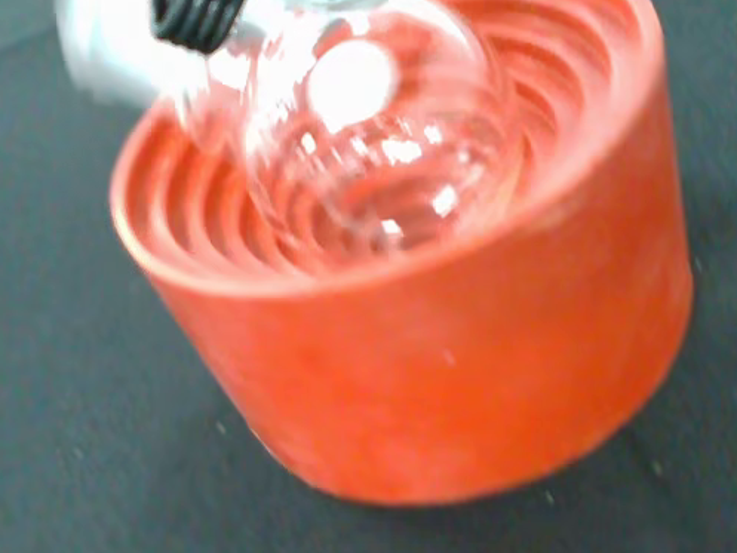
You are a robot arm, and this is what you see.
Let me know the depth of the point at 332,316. It's 12.3 cm away.
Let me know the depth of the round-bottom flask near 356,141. It's 14.7 cm away.
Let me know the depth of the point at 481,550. It's 14.3 cm away.
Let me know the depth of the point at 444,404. It's 13.5 cm away.
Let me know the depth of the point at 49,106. It's 31.8 cm away.
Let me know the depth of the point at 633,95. It's 13.1 cm away.
